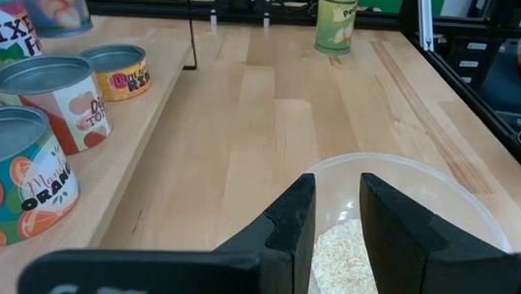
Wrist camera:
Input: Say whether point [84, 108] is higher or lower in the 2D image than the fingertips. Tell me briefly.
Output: In the 2D image, point [84, 108] appears higher than the fingertips.
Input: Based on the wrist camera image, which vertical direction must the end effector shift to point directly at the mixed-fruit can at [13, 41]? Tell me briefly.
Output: Up.
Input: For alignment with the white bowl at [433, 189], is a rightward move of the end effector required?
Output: Yes
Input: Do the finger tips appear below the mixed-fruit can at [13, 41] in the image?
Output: Yes.
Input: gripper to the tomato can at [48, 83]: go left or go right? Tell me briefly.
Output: Left, that's it.
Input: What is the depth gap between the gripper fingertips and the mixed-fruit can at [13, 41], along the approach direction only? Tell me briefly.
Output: Roughly 0.190 meters.
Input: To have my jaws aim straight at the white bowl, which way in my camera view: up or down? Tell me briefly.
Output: Head down to aim at the white bowl.
